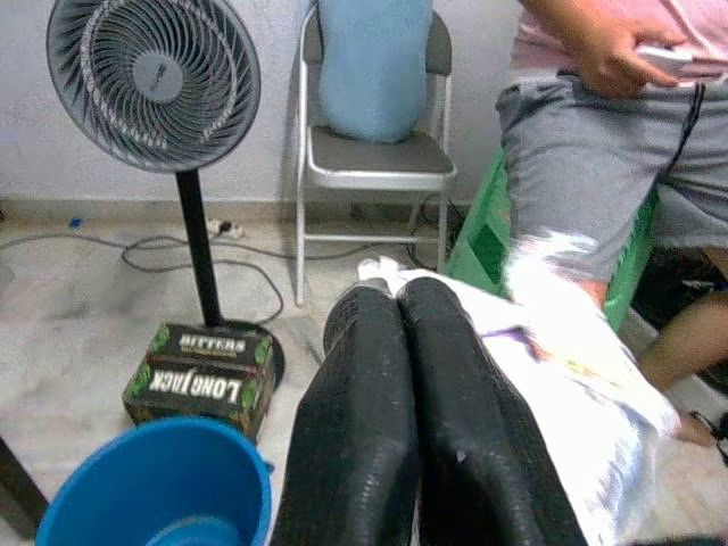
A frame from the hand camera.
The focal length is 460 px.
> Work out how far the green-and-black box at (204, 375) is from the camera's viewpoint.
~0.879 m
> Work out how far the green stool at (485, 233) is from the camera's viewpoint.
~0.999 m
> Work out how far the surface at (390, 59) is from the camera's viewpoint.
~1.164 m
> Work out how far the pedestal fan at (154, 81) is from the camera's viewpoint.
~0.614 m
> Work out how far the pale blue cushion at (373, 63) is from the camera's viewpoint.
~1.162 m
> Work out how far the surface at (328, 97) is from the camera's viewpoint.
~1.210 m
